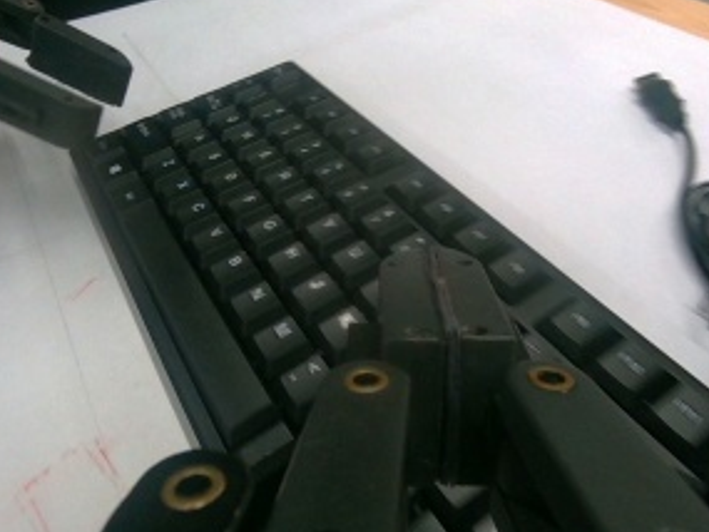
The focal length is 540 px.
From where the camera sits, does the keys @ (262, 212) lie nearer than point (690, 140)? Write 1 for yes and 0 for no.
1
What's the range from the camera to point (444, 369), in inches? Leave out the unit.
3.0
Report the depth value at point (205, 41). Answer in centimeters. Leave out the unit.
36.8
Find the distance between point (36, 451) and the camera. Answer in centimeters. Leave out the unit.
17.7
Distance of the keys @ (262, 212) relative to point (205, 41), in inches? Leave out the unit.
8.3
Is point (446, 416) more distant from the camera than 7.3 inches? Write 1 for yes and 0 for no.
0
